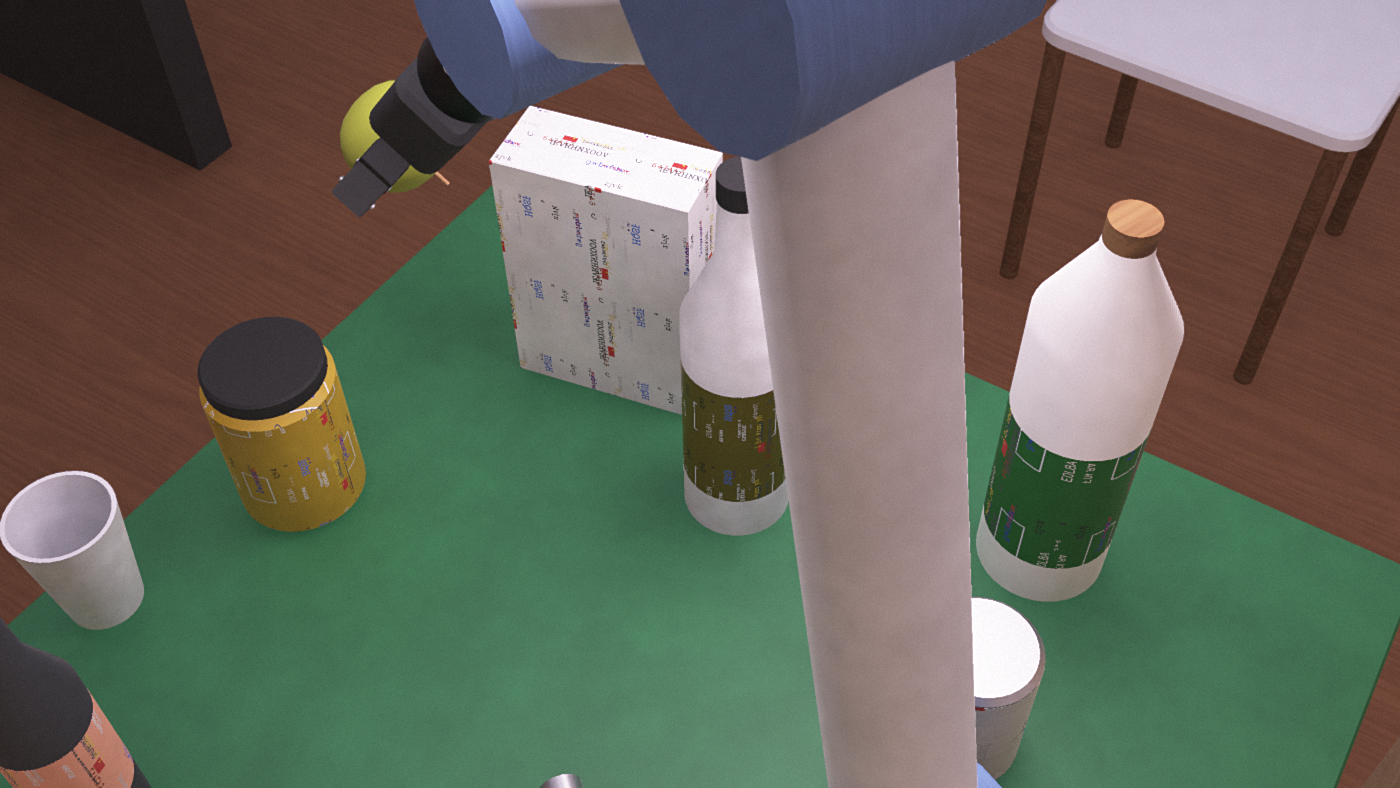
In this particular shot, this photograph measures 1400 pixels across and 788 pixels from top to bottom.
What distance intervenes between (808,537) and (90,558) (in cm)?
56.2

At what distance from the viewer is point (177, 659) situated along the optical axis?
96.8 centimetres

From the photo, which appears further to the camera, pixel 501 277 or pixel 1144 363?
pixel 501 277

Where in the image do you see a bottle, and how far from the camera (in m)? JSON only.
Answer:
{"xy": [1080, 410], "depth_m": 0.842}

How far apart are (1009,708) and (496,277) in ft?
1.895

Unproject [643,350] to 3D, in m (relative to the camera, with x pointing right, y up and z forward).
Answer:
(-0.041, 0.032, 1.062)

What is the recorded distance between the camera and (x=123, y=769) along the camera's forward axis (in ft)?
2.805

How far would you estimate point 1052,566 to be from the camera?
95.9 centimetres

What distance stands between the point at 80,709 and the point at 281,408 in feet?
0.744

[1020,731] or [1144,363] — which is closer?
[1144,363]

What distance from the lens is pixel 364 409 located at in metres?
1.108

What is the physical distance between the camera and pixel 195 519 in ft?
3.421

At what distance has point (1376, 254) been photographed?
7.484 feet

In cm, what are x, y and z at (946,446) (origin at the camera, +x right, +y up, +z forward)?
(8.8, -1.9, 51.9)

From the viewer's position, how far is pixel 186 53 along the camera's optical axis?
7.548ft

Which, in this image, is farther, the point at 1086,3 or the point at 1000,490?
the point at 1086,3

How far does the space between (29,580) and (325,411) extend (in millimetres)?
1156

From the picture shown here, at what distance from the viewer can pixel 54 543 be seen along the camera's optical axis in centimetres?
97.3
